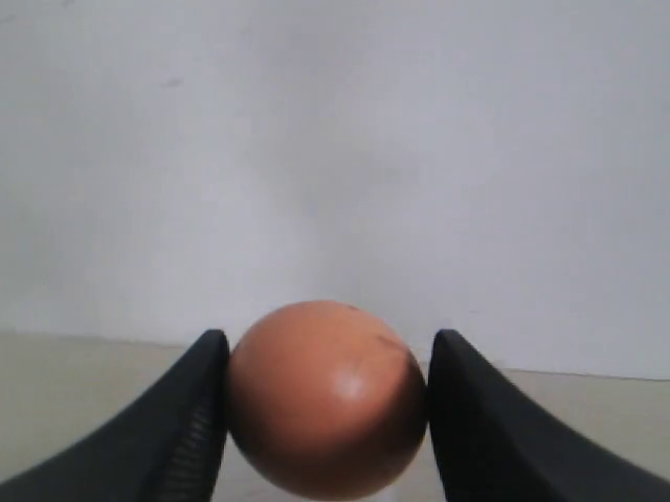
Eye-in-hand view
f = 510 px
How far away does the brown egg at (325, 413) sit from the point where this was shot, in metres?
About 0.09 metres
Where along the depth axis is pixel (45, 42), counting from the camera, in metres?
About 0.51 metres
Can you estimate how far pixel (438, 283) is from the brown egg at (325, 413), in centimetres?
About 41 centimetres
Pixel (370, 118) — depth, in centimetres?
About 42 centimetres
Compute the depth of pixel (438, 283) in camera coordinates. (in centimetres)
About 49 centimetres
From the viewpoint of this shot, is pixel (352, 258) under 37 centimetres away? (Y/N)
N
